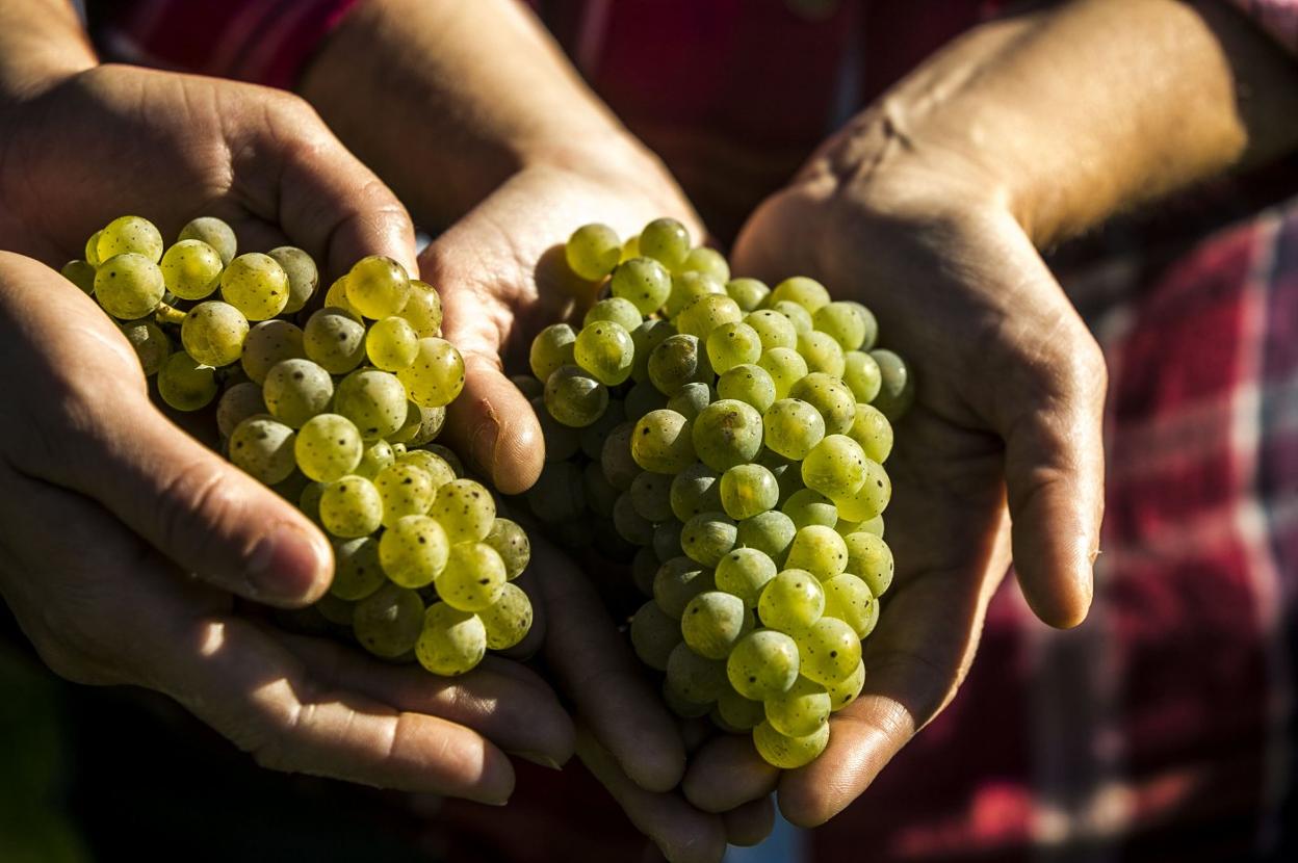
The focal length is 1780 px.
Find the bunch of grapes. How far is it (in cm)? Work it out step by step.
Location: (726, 476)
Opposite edges: (648, 228), (815, 757)
Apparent size = sqrt((815 - 648)^2 + (757 - 228)^2) = 555 px
Real size ≈ 11.9 cm
Depth = focal length * real size / apparent size = 1780 * 11.9 / 555 = 38.2 cm
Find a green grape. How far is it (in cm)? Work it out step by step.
Location: (789, 747)
Opposite edges: (753, 743), (827, 746)
Apparent size = sqrt((827 - 753)^2 + (746 - 743)^2) = 74 px
Real size ≈ 1.5 cm
Depth = focal length * real size / apparent size = 1780 * 1.5 / 74 = 36.1 cm
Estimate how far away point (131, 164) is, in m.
0.409
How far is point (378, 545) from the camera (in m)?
0.359
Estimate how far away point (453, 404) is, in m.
0.384
